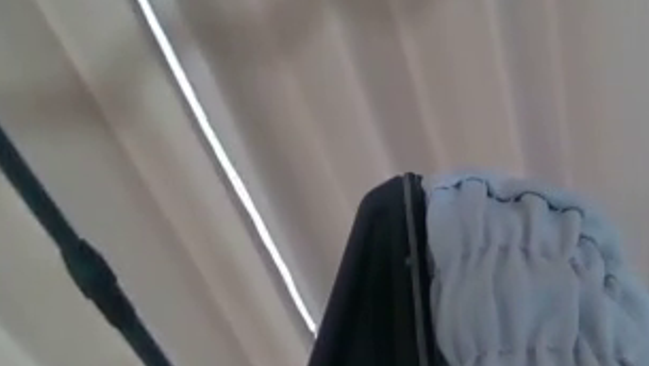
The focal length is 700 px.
> I'm wondering how far the surface at (x=439, y=9) is from the surface at (x=235, y=333).
0.656 m
> Depth comparison between the surface at (x=124, y=320) and the surface at (x=484, y=126): which is farther?
The surface at (x=484, y=126)
> Depth difference? the surface at (x=235, y=333) vs. the surface at (x=439, y=9).
0.320 m
> Quick one: depth of the surface at (x=633, y=64)?
1.006 m
> Give me the depth of the surface at (x=64, y=150).
0.933 m
> Distance, the surface at (x=633, y=64) to the surface at (x=484, y=126)?
0.234 m
